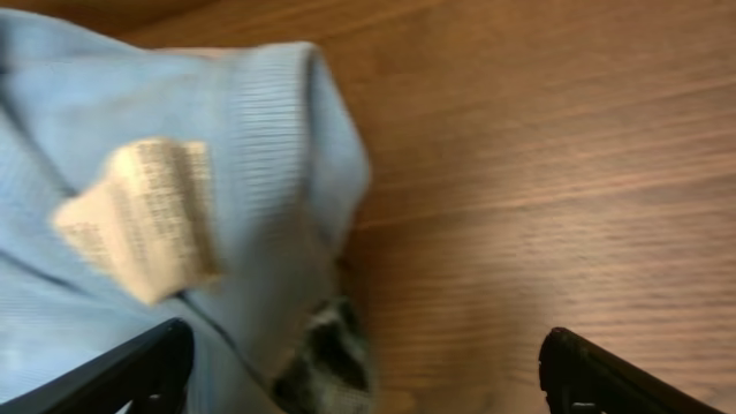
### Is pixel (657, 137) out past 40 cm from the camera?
no

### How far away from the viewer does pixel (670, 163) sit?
17.3 cm

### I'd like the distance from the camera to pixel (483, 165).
19.7 cm

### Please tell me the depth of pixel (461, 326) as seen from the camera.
19.1 cm

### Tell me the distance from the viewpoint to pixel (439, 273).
19.7 cm

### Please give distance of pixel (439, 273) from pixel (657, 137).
12.3 cm

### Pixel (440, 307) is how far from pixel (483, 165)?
7.8 cm

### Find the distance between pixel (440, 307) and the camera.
19.5 cm

